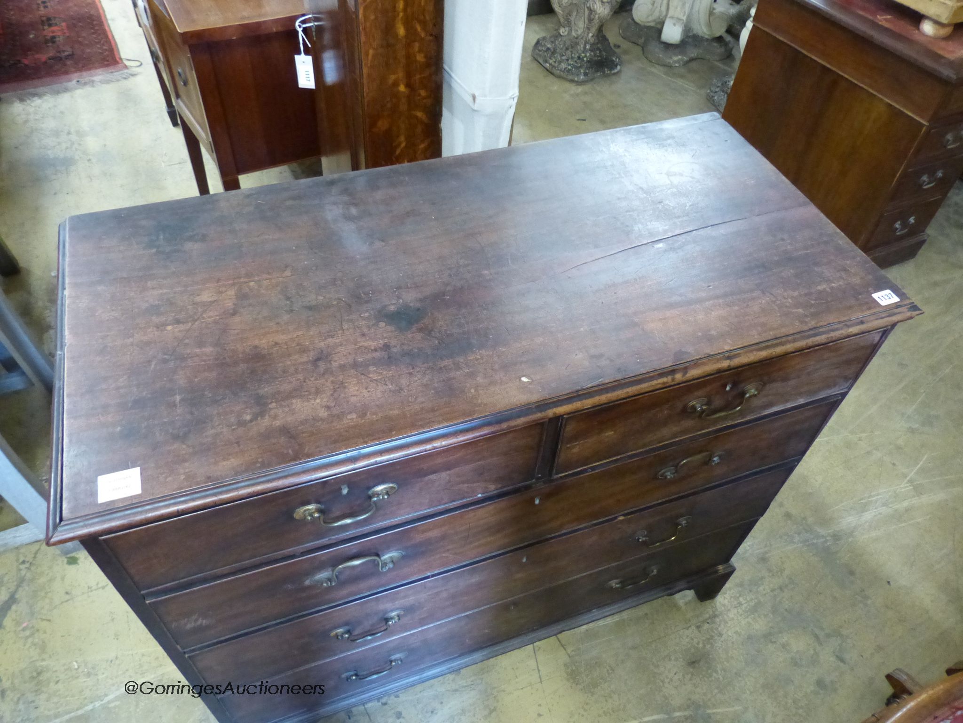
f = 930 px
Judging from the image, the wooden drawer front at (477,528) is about 1.0 meters long.
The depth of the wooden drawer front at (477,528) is 1.3 meters.
